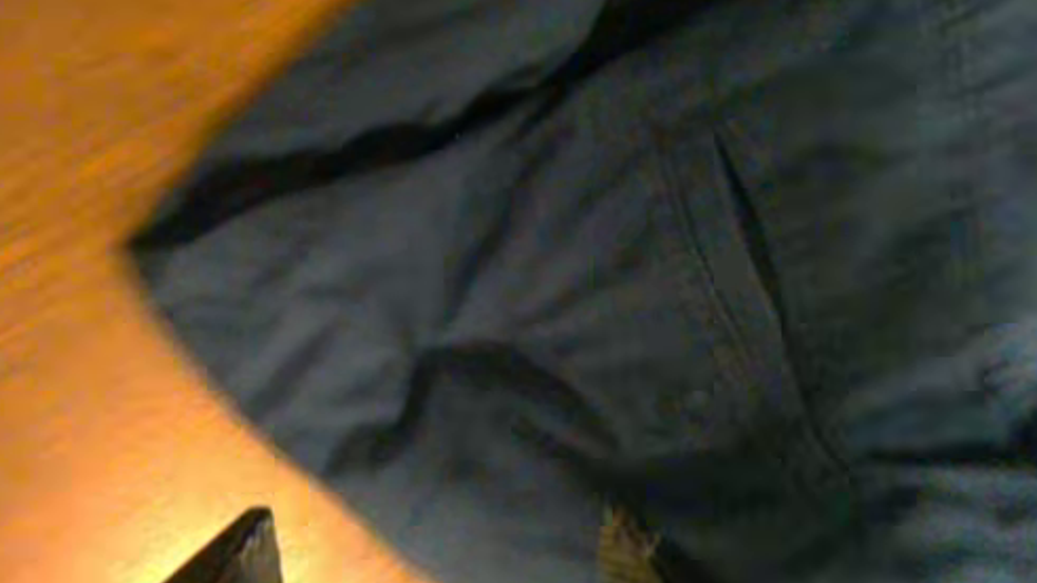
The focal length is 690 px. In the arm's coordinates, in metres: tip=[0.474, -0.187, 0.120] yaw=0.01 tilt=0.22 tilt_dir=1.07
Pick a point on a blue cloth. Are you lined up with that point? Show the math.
Blue cloth: at (655, 279)
Where the gripper would land: (400, 302)
Offset right in the image ≈ 0.083 m
Offset up in the image ≈ 0.005 m
Image right, in the arm's axes = (cos(yaw), sin(yaw)) = (cos(0.01), sin(0.01)) = (1.000, 0.010)
Image up, in the arm's axes = (-sin(yaw), cos(yaw)) = (-0.010, 1.000)
Move = offset right * image right + offset up * image up = 0.083 * (1.000, 0.010) + 0.005 * (-0.010, 1.000) = (0.083, 0.006) m
Goal = tip + move = (0.474, -0.187) + (0.083, 0.006) = (0.557, -0.181) m
Distance to move = sqrt(0.083^2 + 0.006^2) = 0.083 m
Lined up (within 0.02 m)? 0.083 >= 0.02, so no
